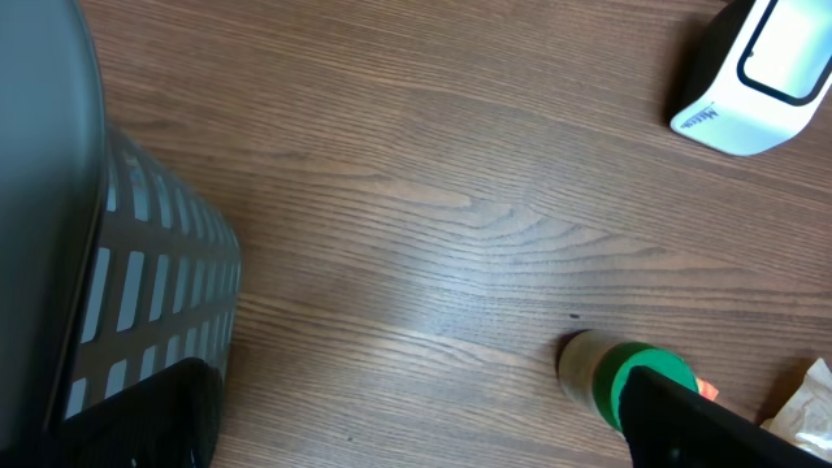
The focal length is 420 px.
Horizontally, the grey slotted basket seen at (157, 320) is offset from the gripper to the left.
Moving straight along its axis, the tool tip reaches the level of the grey slotted basket seen at (157, 320) after 2.5 inches.
